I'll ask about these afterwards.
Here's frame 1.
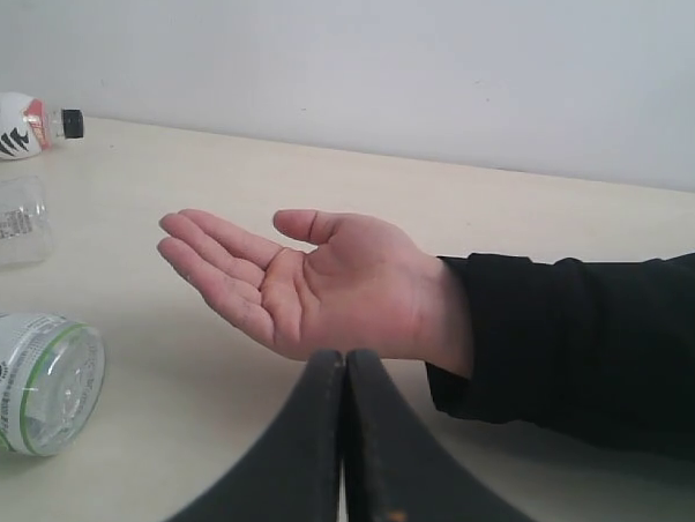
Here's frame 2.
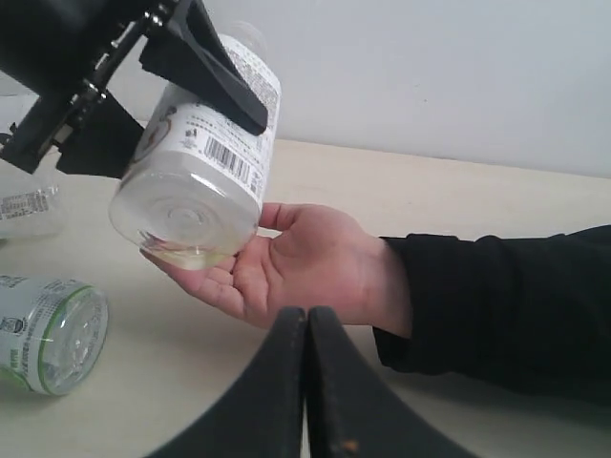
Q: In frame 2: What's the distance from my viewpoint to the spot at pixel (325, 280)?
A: around 0.271 m
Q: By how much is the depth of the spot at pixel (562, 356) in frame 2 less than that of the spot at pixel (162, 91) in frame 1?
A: 0.438 m
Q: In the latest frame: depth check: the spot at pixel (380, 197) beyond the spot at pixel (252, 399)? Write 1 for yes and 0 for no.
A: 1
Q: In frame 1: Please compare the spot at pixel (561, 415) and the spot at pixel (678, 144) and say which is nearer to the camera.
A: the spot at pixel (561, 415)
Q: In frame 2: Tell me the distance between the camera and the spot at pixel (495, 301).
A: around 0.264 m
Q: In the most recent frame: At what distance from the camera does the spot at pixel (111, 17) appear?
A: around 0.203 m
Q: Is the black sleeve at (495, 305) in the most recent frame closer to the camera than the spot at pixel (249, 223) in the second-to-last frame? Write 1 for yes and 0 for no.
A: 1
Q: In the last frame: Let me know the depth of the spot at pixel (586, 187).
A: around 0.633 m
